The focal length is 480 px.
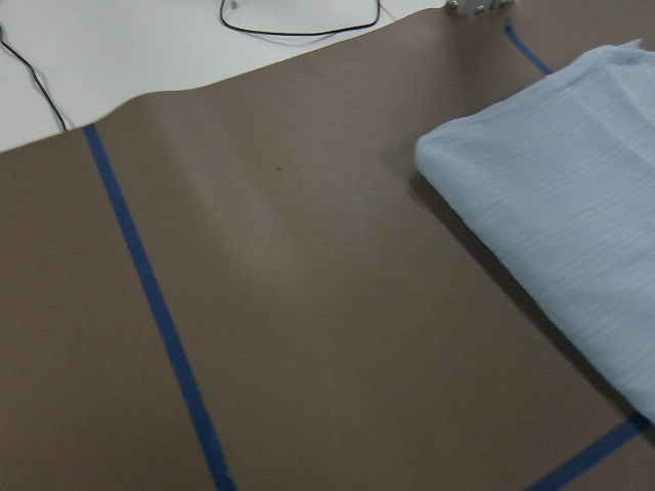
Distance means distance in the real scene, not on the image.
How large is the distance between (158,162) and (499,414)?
307 millimetres

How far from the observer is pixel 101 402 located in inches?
11.27

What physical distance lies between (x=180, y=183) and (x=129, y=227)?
0.05m

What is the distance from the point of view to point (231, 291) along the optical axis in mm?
326

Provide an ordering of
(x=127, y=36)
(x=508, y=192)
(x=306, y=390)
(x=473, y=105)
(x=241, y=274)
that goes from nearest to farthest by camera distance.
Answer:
(x=306, y=390) < (x=241, y=274) < (x=508, y=192) < (x=473, y=105) < (x=127, y=36)

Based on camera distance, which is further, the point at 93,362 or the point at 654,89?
the point at 654,89

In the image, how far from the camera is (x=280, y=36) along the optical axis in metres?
0.62

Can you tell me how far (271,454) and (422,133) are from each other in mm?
277

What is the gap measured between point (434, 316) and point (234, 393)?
13.9cm

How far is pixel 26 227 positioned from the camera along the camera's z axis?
1.128 ft

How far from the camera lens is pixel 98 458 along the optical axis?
0.889ft

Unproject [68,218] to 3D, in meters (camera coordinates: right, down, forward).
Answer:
(-0.191, -0.022, 0.349)

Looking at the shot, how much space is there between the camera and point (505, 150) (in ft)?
1.31

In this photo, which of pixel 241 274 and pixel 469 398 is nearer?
pixel 469 398

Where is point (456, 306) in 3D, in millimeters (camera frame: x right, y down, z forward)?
(88, 40, 327)

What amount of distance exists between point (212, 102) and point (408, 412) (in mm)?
298

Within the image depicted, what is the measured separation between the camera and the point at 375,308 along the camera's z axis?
324 mm

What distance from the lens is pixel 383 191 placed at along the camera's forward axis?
0.37 metres

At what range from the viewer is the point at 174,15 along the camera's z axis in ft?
2.08

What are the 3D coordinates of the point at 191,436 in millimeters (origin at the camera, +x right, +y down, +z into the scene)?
(-80, 110, 279)

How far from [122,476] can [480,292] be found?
25.1 cm

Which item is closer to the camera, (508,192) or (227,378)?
(227,378)

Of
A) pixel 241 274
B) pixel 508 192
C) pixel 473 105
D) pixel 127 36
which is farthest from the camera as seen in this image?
pixel 127 36
